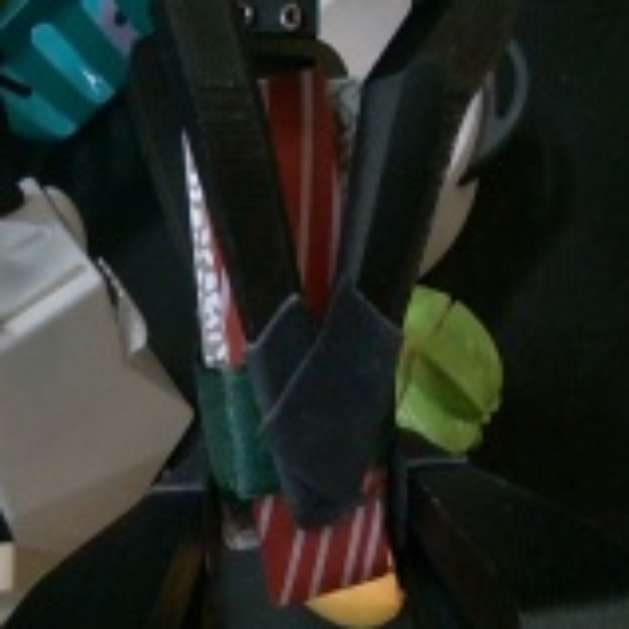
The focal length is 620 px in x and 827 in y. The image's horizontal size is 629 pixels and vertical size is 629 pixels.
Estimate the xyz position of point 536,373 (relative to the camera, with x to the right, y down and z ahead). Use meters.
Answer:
(0.100, 0.020, 0.285)

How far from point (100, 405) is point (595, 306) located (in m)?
0.23

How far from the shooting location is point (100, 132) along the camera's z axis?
1.419 ft

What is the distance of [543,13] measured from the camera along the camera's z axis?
0.34 m

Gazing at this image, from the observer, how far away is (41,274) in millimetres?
248

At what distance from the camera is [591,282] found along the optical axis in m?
0.29

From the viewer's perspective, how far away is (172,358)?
0.36 m

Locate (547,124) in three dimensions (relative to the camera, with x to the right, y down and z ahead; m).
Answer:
(0.116, -0.071, 0.317)

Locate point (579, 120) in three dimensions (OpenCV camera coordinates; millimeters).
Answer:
(129, -71, 312)

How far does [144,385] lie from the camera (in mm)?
293

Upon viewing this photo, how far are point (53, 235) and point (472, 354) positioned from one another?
0.590ft

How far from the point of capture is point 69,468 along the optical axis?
0.28 m

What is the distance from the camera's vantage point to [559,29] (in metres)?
0.33

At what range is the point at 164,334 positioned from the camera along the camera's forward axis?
1.199 ft

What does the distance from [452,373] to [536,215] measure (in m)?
0.09

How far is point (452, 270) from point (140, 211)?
20.4cm

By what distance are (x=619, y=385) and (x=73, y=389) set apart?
0.23 metres
